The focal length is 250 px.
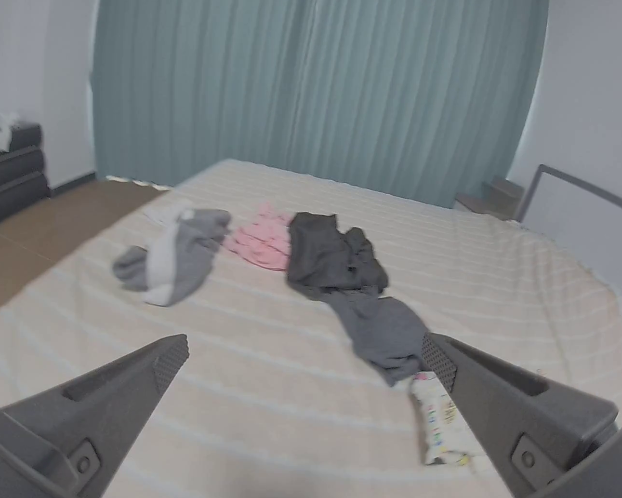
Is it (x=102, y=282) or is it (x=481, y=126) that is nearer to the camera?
(x=102, y=282)

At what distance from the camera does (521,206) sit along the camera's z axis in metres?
1.405

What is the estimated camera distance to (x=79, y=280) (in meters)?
0.397

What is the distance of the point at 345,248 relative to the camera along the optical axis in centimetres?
58.0

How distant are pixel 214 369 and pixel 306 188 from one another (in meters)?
0.947

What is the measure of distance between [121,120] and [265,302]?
187.5 cm

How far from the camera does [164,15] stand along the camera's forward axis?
1023 mm

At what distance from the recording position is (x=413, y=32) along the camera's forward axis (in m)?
1.132

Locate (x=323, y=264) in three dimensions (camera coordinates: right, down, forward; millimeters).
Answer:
(26, 33, 535)

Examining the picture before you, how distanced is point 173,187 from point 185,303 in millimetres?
1587

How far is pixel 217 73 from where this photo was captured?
49.81 inches

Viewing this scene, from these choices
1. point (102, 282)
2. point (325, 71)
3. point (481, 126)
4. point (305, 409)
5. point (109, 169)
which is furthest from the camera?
point (109, 169)

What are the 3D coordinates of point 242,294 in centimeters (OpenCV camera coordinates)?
(-14.1, 9.7, 50.9)

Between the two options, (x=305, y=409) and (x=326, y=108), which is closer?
(x=305, y=409)

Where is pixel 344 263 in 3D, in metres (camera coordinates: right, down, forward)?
(0.072, 0.031, 0.533)

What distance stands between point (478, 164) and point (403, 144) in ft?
2.114

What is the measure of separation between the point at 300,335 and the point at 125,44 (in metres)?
2.082

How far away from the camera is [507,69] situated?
1.192m

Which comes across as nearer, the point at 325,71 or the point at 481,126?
the point at 325,71

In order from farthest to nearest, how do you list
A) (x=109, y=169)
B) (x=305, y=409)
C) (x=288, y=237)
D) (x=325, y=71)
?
(x=109, y=169) > (x=325, y=71) > (x=288, y=237) > (x=305, y=409)

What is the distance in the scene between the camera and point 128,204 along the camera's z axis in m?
1.448

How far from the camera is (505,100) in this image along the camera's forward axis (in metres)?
1.320

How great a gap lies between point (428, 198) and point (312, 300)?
156.9cm
